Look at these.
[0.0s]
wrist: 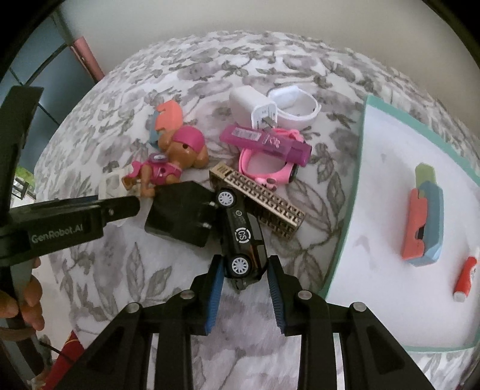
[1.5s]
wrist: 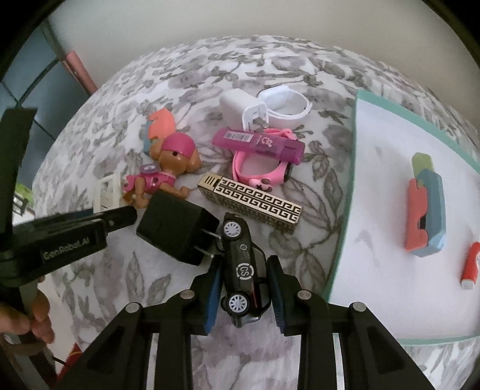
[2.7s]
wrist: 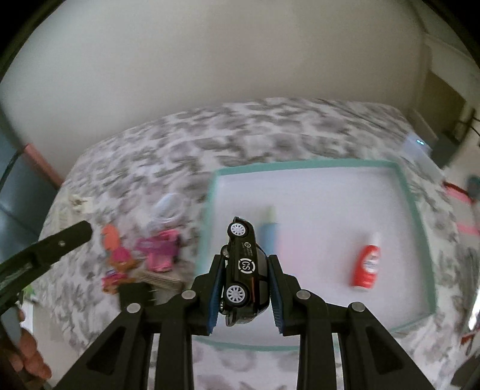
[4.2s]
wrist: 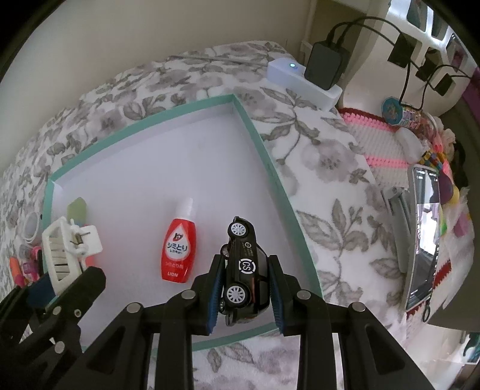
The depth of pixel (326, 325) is 0.057 m.
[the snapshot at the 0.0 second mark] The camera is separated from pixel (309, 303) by 0.069 m.
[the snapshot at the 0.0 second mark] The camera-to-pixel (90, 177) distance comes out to 0.200 m.
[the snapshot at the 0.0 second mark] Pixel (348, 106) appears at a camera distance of 0.175 m.
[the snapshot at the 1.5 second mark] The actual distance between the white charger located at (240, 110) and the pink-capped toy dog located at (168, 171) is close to 0.082 m.
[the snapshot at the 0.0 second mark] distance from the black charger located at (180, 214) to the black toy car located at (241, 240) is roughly 0.045 m
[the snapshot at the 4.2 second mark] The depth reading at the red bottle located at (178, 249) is 0.138 m.
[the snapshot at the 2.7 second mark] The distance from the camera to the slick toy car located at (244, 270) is 0.099 m.
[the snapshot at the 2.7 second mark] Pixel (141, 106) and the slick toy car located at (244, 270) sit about 0.651 m from each other.
